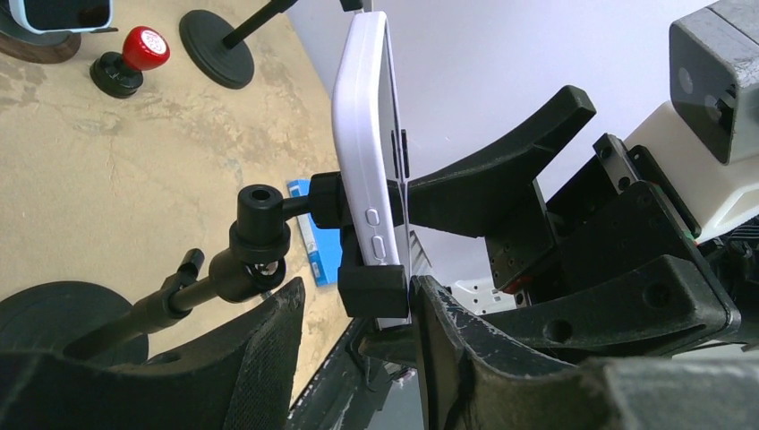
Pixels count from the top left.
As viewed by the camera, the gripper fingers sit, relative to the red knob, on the right.
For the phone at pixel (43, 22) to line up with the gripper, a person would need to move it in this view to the right.
